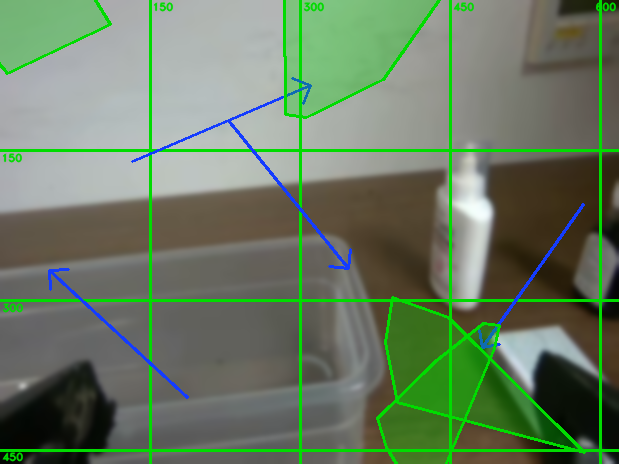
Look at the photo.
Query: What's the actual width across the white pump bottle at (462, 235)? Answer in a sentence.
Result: Width-wise, the white pump bottle at (462, 235) comes in at 0.044 metres.
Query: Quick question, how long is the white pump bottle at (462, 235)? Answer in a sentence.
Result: End to end, the white pump bottle at (462, 235) spans about 0.139 metres.
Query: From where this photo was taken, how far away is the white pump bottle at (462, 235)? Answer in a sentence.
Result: From the viewpoint of this photo, the white pump bottle at (462, 235) is 0.320 metres away.
